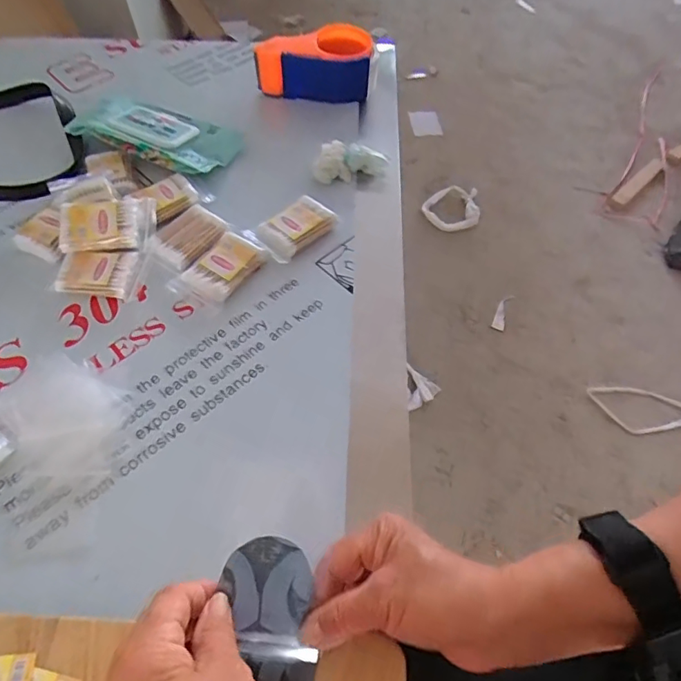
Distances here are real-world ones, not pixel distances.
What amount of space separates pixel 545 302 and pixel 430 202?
37.0cm

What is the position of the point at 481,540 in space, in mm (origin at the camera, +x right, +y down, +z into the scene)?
(233, 329, 847)

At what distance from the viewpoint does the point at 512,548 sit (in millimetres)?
842

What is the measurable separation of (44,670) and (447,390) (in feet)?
2.620

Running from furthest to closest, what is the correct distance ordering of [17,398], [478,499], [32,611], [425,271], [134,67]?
[425,271] → [478,499] → [134,67] → [17,398] → [32,611]

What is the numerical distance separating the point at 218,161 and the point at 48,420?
1.170 ft

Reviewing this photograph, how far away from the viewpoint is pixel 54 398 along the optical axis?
447 mm

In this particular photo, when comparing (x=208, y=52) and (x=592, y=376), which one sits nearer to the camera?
(x=208, y=52)

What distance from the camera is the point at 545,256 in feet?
3.857

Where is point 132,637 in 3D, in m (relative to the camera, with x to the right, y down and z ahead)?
(-0.096, 0.137, 0.237)

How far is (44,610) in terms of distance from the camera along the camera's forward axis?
359 mm

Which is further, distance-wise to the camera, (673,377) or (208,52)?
(673,377)

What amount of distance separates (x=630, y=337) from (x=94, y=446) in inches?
40.97

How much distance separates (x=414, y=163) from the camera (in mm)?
1421

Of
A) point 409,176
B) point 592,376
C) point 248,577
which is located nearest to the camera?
point 248,577

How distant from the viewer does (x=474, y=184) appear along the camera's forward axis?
1.381m

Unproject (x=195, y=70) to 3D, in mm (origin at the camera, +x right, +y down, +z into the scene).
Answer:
(-212, -396, 755)

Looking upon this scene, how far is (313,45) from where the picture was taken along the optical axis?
663 mm

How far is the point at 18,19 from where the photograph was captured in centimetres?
108.6

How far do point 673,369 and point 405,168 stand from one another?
827mm

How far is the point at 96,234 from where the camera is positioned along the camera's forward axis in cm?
52.0

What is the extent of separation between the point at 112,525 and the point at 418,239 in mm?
981

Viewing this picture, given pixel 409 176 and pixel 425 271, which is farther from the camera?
pixel 409 176
